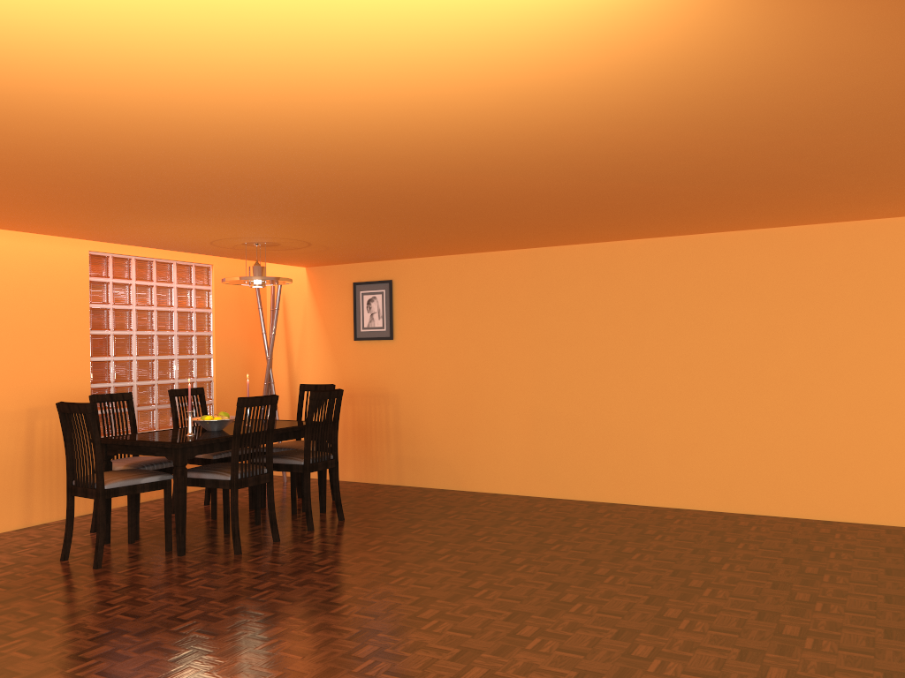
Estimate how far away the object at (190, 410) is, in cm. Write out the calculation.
Edges: (190, 378), (190, 436)
True span ≈ 31.8 cm
Apparent span = 436 - 378 = 58 px
Focal length ≈ 780 px
Depth = focal length * true span / apparent span = 780 * 31.8 / 58 = 427.7 cm
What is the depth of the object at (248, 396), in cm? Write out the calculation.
Edges: (247, 374), (249, 413)
True span ≈ 24.4 cm
Apparent span = sqrt((249 - 247)^2 + (413 - 374)^2) = 39 px
Depth = focal length * true span / apparent span = 780 * 24.4 / 39 = 488.0 cm
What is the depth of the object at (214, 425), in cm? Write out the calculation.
Edges: (192, 422), (234, 423)
True span ≈ 25.0 cm
Apparent span = sqrt((234 - 192)^2 + (423 - 422)^2) = 42 px
Depth = focal length * true span / apparent span = 780 * 25.0 / 42 = 464.3 cm
